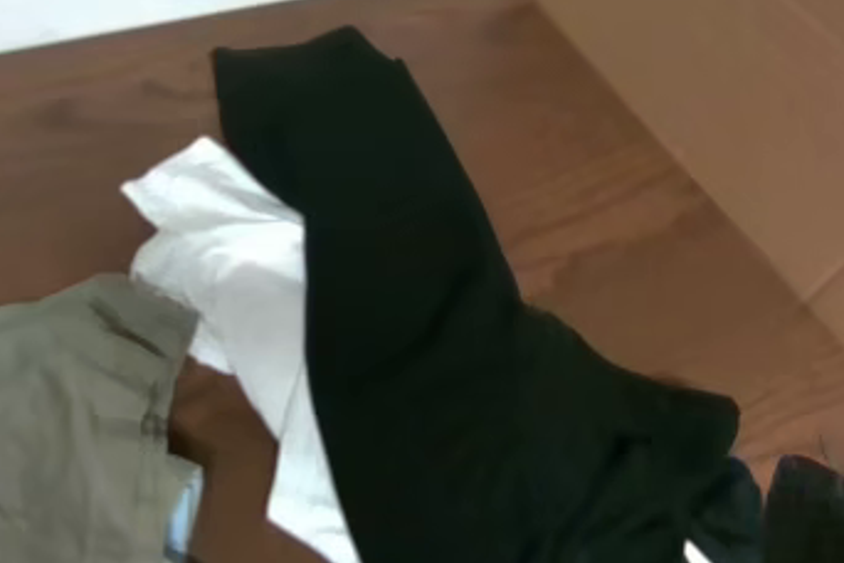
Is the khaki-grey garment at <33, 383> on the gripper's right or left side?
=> The khaki-grey garment at <33, 383>? left.
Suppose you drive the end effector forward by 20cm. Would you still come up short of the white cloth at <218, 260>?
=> yes
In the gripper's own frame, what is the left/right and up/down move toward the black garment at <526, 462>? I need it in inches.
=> In the end effector's frame, pointing the fingers straight at the black garment at <526, 462> calls for a shift of 3.3in to the right and 8.8in down.
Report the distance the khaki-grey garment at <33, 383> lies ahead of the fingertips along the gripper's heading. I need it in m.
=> 0.279m from the fingertips.
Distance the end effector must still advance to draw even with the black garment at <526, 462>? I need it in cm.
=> Around 26.4cm forward.
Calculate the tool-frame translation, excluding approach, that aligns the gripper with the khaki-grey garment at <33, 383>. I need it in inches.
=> To center the khaki-grey garment at <33, 383> on the tool axis, the gripper moves 7.1in to the left and 7.2in down.
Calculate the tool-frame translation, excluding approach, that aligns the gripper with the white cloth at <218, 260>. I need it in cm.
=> The in-plane displacement from the gripper axis to the white cloth at <218, 260> amounts to 9.9cm to the left and 16.6cm down.
